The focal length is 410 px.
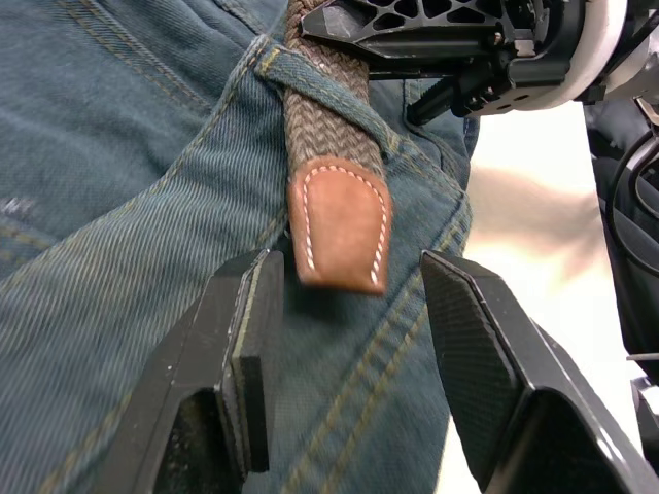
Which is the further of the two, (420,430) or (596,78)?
(596,78)

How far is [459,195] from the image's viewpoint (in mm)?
162

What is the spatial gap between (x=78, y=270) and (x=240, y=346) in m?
0.054

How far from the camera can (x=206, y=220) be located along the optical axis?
111mm

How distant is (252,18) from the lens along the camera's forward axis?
0.175 meters

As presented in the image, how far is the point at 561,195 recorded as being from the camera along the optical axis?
0.789 feet

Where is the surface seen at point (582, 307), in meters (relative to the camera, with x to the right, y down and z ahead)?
(0.120, 0.030, 0.188)

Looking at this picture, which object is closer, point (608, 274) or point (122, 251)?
point (122, 251)

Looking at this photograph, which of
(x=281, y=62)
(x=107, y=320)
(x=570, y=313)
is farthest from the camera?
(x=570, y=313)

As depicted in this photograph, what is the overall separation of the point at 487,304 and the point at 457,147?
0.496 feet

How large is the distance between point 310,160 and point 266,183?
0.016 meters

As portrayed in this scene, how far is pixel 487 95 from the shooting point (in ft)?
0.531

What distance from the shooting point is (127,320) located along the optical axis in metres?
0.092

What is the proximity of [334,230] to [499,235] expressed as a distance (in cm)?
11.5

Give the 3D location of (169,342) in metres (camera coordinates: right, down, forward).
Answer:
(-0.025, 0.016, 0.065)

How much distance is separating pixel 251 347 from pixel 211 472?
0.80 inches

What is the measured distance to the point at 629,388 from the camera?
169mm

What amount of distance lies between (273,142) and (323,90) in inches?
0.92

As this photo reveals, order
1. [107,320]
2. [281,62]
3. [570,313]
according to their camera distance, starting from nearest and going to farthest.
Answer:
1. [107,320]
2. [281,62]
3. [570,313]

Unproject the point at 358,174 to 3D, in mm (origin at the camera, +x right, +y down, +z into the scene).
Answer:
(9, -21, 120)

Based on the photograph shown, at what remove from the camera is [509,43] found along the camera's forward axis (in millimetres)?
145

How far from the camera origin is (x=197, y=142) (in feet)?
0.411

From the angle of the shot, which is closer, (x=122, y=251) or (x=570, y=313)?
(x=122, y=251)
